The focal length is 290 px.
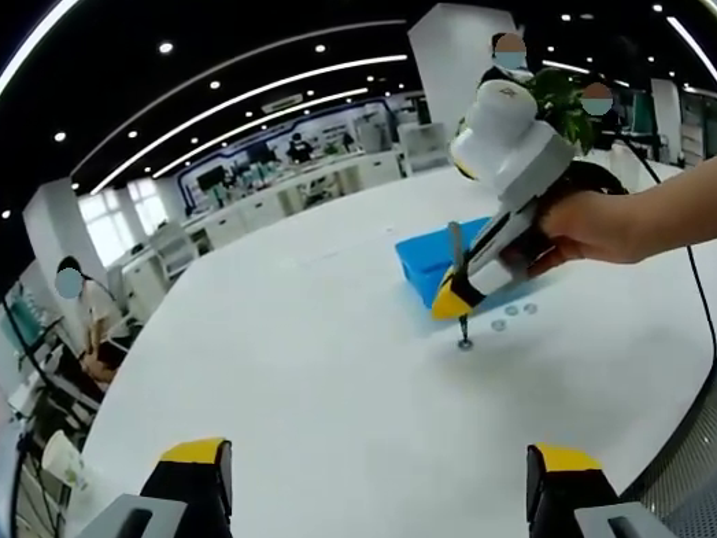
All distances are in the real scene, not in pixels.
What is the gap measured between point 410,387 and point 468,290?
10.1cm

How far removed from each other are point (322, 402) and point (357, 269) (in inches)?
10.75

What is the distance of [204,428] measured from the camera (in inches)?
10.09

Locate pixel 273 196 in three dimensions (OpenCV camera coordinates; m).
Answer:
(-0.793, -0.681, 2.573)

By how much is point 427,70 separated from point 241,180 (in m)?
3.797

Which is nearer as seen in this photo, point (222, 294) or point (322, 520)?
point (322, 520)

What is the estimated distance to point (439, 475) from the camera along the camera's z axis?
158 millimetres

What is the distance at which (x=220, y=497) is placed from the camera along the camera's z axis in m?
0.062

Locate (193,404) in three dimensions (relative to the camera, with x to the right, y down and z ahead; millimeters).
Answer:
(-215, 162, 297)

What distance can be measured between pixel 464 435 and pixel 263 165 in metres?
5.723

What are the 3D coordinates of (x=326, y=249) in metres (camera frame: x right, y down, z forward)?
(-0.069, -0.044, 0.629)

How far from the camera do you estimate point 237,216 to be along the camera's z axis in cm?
254.4

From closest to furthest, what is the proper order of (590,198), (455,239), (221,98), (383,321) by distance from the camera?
1. (590,198)
2. (455,239)
3. (383,321)
4. (221,98)

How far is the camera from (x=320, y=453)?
7.95 inches

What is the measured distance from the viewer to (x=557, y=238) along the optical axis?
0.625ft

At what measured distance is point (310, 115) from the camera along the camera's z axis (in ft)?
16.439

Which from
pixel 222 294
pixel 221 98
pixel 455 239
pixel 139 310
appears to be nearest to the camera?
pixel 455 239

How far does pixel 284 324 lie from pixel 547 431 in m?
0.353

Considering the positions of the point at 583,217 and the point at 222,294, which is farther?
the point at 222,294

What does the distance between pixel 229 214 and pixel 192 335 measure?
234.0cm

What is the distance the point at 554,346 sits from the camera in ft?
0.725

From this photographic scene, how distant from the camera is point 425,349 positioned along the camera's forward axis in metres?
0.279
